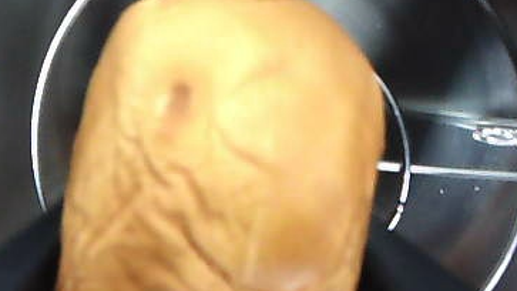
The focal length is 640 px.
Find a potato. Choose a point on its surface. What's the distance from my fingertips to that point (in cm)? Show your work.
Where the fingertips would meet: pixel (206, 212), depth: about 12.3 cm
Potato: pixel (220, 194), depth: about 7.9 cm
Ahead = object depth - fingertip depth = 7.9 - 12.3 = -4.4 cm
Right of the fingertips: about 0.1 cm
Down from the fingertips: about -1.3 cm
Total distance = sqrt(ahead^2 + right^2 + down^2) = sqrt((-4.4)^2 + 0.1^2 + (-1.3)^2) = 4.6 cm
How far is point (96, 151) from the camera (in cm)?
8.6
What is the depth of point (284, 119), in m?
0.08
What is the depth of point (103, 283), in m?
0.08
